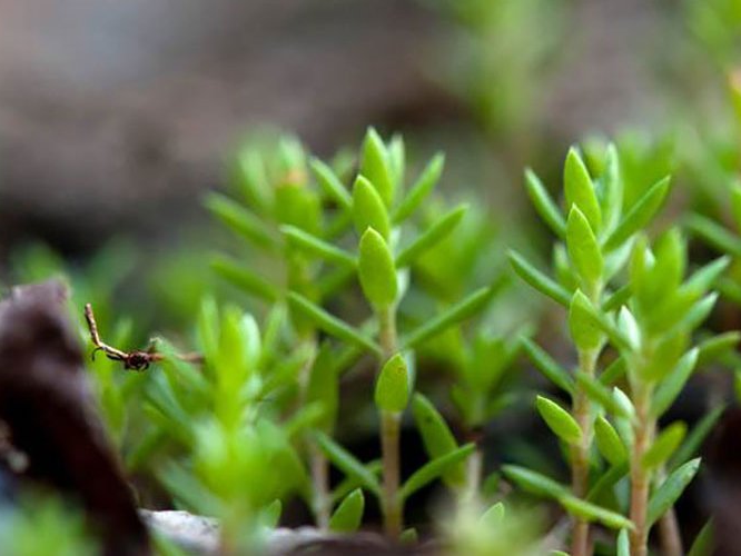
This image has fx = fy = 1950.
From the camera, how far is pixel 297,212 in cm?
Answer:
27.2
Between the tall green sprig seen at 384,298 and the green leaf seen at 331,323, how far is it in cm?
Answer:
0.8
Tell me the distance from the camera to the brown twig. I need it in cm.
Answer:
25.2
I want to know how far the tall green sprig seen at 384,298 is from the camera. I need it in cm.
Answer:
25.0
